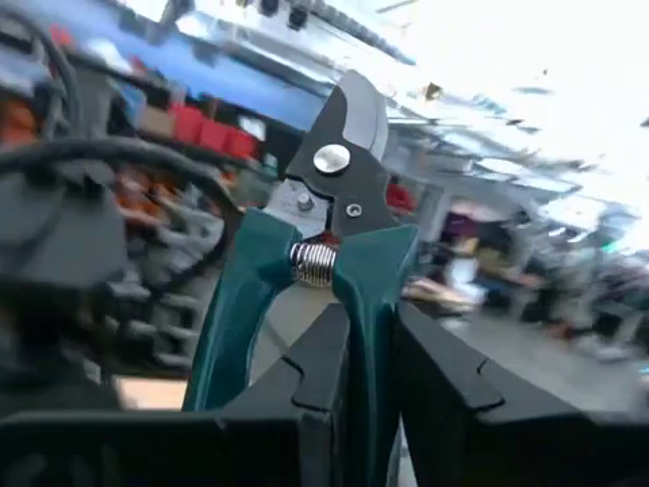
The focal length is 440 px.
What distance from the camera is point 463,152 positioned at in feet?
16.813

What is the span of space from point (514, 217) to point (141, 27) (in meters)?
4.289

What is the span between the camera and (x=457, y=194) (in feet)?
16.980

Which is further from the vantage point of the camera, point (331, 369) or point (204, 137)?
point (204, 137)

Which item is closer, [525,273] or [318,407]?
[318,407]

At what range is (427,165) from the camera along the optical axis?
5.253m

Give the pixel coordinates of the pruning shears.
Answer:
(329, 236)

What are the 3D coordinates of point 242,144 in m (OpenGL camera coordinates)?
(-0.444, 0.539, -2.389)

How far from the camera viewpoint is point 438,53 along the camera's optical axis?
4579 millimetres

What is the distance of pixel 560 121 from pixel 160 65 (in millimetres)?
3989

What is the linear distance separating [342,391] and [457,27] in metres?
4.939

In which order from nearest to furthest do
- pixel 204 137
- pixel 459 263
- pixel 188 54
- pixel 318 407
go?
pixel 318 407, pixel 204 137, pixel 188 54, pixel 459 263

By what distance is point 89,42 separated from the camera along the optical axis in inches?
150.51

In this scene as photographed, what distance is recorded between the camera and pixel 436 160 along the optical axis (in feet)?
17.136

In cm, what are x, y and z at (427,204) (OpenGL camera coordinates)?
(123.4, 45.9, -525.4)

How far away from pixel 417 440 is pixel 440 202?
5.339 m

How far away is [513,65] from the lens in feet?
14.265

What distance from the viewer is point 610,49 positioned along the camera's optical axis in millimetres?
3782
